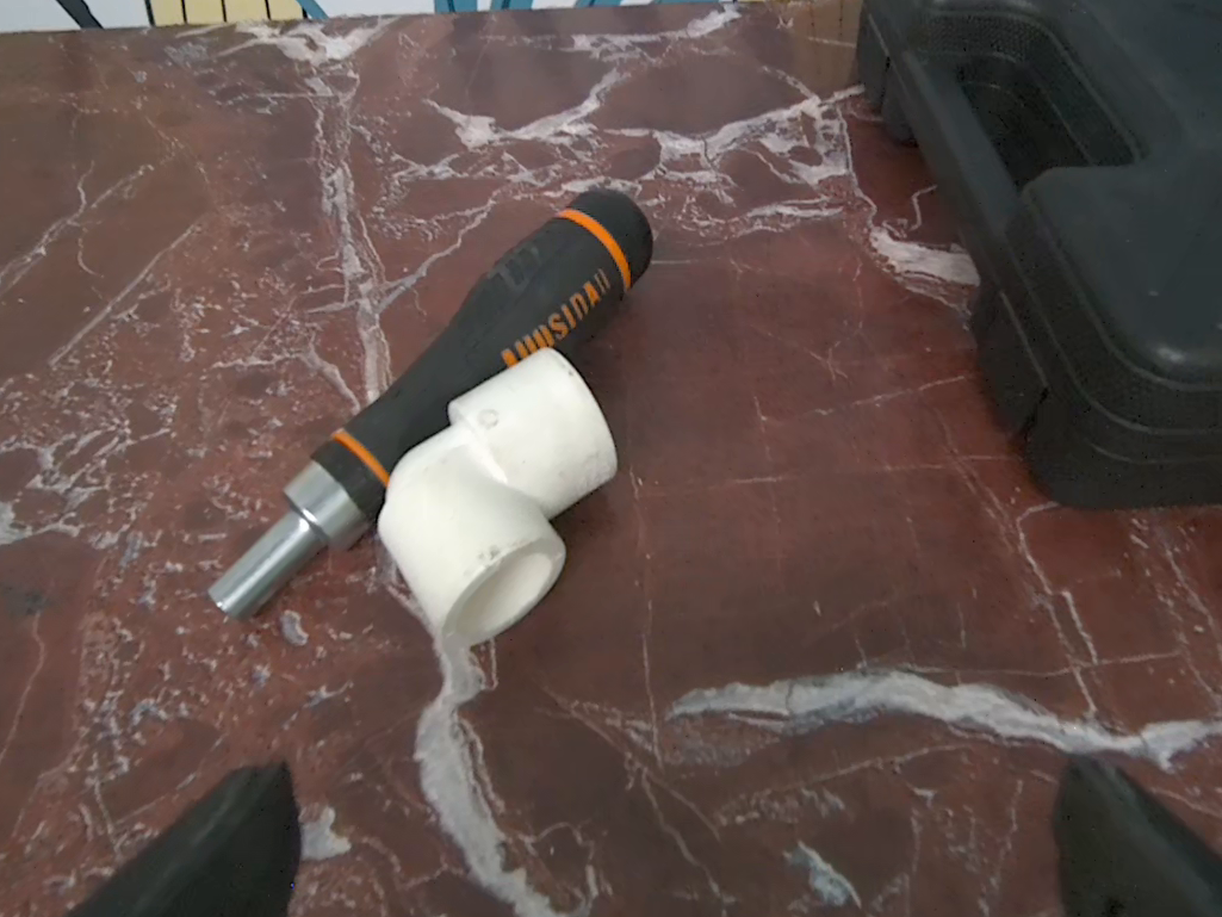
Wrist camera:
**the depth at the white elbow fitting?**
19.5 cm

**How broad is the white elbow fitting?**
4.1 cm

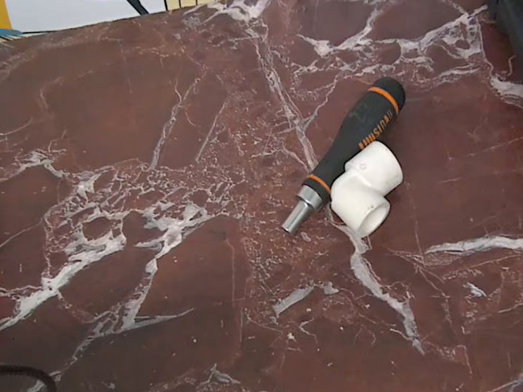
**the depth at the black-handled screwdriver?**
40.5 cm

